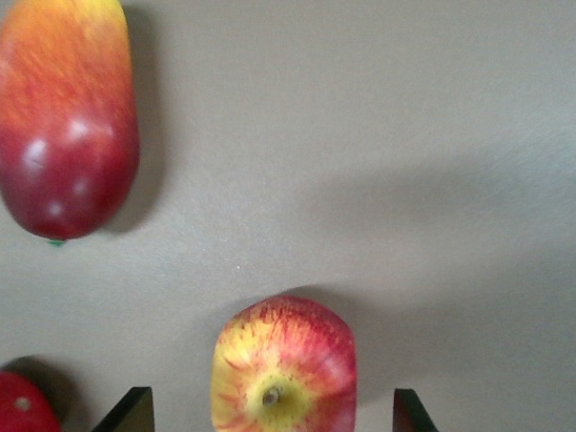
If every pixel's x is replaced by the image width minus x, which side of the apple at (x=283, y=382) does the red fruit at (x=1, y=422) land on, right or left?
Right.

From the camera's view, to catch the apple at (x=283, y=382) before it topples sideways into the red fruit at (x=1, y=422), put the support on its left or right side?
Left.

